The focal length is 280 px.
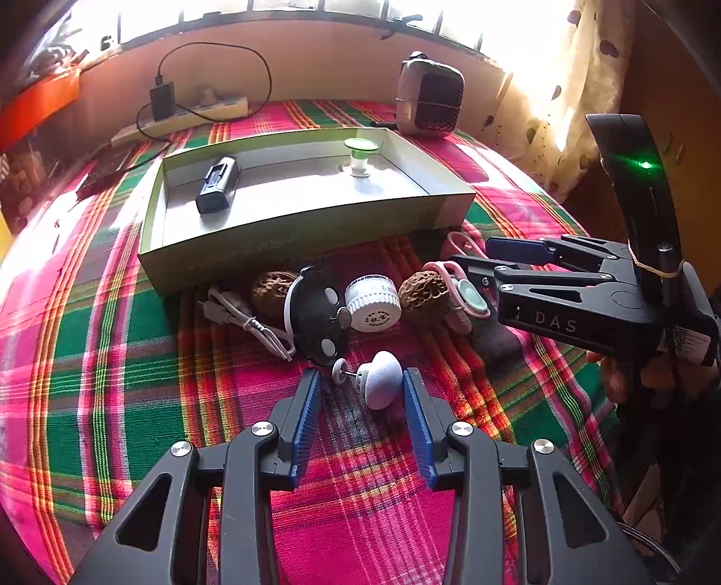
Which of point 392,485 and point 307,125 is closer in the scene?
point 392,485

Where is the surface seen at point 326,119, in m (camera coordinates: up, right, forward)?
(0.309, -0.057, 0.382)

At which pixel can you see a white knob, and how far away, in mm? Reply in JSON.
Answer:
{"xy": [383, 381], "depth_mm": 112}

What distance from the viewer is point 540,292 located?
0.111m

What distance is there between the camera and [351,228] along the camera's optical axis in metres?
0.175

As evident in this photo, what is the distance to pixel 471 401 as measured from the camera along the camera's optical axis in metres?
0.134

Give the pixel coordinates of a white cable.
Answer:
(244,315)

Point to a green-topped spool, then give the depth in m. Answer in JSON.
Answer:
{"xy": [361, 155], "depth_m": 0.241}

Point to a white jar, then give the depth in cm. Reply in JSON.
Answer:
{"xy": [374, 301], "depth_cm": 13.1}

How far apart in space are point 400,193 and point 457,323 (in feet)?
0.482

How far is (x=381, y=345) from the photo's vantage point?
5.80 inches

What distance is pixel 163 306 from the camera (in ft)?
0.452

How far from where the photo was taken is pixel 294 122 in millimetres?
352

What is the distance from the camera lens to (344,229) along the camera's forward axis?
0.173 meters

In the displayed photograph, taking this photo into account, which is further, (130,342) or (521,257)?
(521,257)

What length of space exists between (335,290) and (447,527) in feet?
0.426

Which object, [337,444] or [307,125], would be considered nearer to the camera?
[337,444]

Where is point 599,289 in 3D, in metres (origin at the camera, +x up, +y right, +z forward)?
(0.008, 0.112, 0.095)

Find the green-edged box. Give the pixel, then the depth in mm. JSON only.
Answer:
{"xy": [307, 234], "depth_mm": 162}

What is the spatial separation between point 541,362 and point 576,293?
0.076 metres

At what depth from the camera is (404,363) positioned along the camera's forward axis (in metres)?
0.143

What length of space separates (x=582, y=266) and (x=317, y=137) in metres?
0.268
